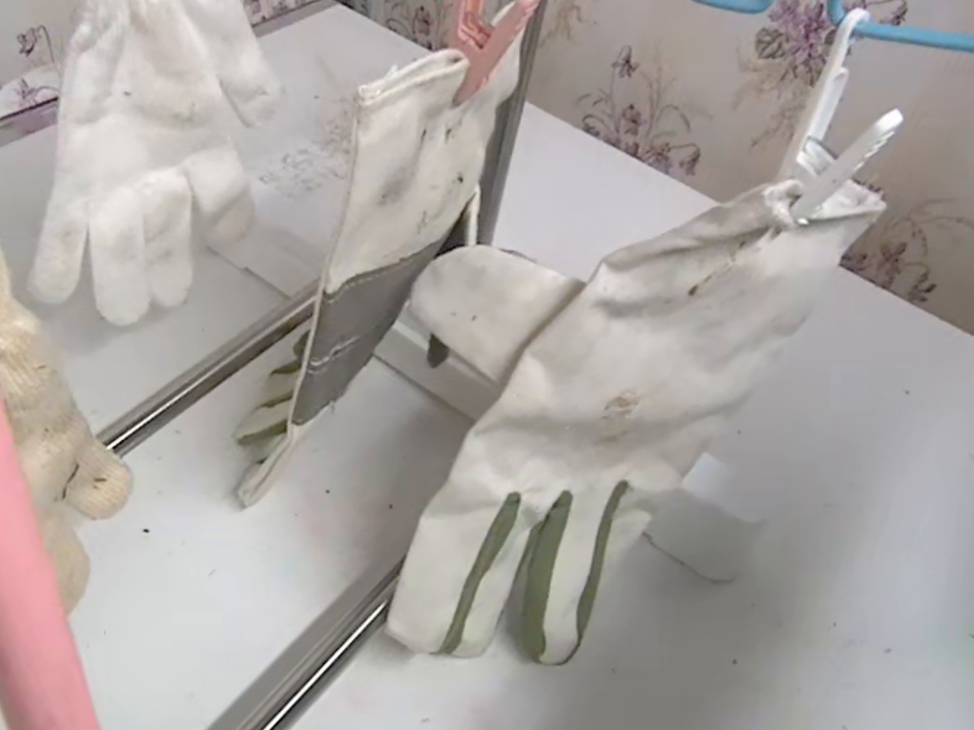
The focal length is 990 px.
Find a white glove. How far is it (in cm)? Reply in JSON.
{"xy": [630, 362], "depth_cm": 40.7}
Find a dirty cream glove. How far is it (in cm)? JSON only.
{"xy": [414, 131], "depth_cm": 38.5}
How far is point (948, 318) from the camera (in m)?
0.767
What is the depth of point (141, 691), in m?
0.449
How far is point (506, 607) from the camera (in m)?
0.495
